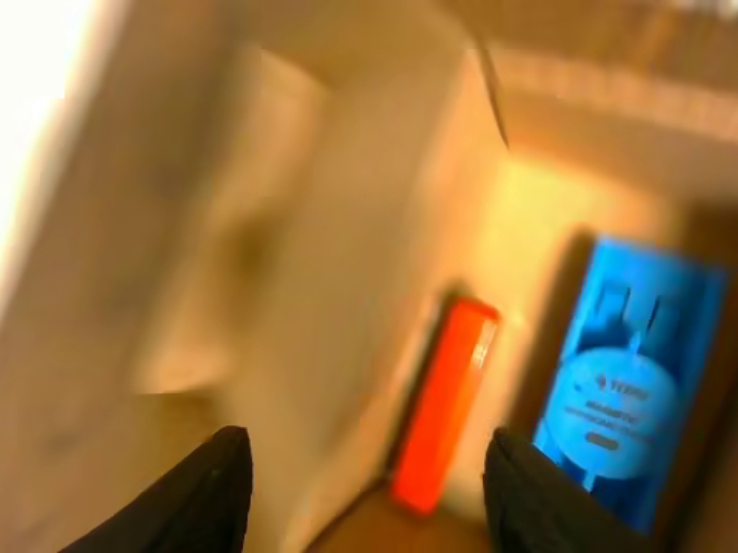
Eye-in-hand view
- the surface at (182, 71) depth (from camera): 320 mm.
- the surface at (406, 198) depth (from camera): 168 mm.
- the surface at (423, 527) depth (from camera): 224 mm.
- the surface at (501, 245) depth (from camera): 248 mm.
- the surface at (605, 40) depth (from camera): 242 mm.
